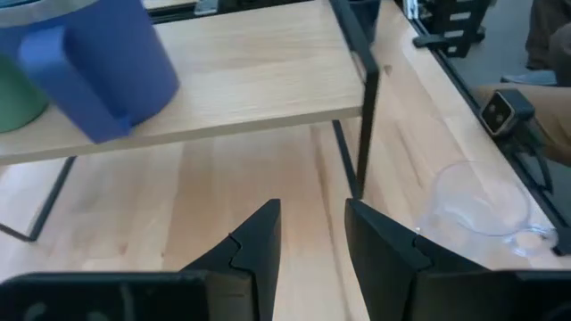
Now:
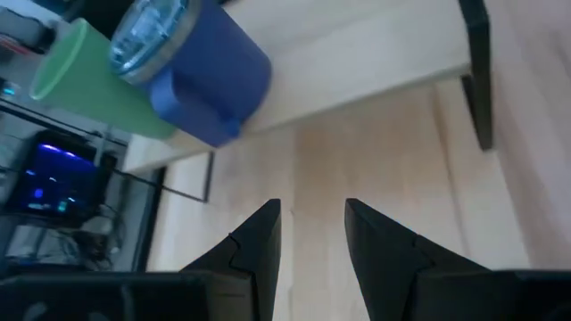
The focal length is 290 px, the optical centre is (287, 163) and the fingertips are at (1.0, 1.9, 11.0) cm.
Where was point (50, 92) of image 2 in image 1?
out of view
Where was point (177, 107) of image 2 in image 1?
[63, 68]
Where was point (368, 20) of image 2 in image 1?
[278, 64]
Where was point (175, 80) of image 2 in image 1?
[66, 39]
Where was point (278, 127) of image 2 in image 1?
[175, 136]
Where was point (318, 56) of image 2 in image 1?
[230, 83]
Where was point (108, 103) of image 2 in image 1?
out of view
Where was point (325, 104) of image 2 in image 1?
[228, 122]
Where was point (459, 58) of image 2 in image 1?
[353, 101]
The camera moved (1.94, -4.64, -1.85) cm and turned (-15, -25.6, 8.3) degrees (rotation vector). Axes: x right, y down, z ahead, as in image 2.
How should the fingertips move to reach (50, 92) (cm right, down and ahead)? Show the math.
In image 1: out of view, so can't triangulate
Depth ≈ 24.1 cm
Right of the camera ≈ -20.1 cm
Down from the camera ≈ -6.0 cm
From the fingertips = (right, down, depth) - fingertips = (-20.1, -6.0, 24.1) - (1.0, 1.9, 11.0) = (-21.1, -7.9, 13.1) cm
Between the fingers? no
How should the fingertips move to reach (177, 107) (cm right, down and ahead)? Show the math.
In image 1: (63, 68)
Lens distortion: small
Corrected for the turn = (63, 68) rotated by (15, 25.6, -8.3) degrees = (199, 28)
Disparity in y = 28 - 107 = -79 px
Pixels from centre = 28 - 163 = -135 px
Depth = (focal length · move down - pixels from centre · move ahead) / disparity = (290 · (-4.64) - (-135) · (-1.85)) / (-79) = (-1345.6 - 249.75) / (-79) = -1595.35 / (-79) = 20.2 cm
Right of the camera = (x - centre x) · depth / focal length = (177 - 287) · 20.2 / 290 = -7.7 cm
Down from the camera = (y - centre y) · depth / focal length = (107 - 163) · 20.2 / 290 = -3.9 cm
From the fingertips = (right, down, depth) - fingertips = (-7.7, -3.9, 20.2) - (1.0, 1.9, 11.0) = (-8.7, -5.8, 9.2) cm
Between the fingers? no
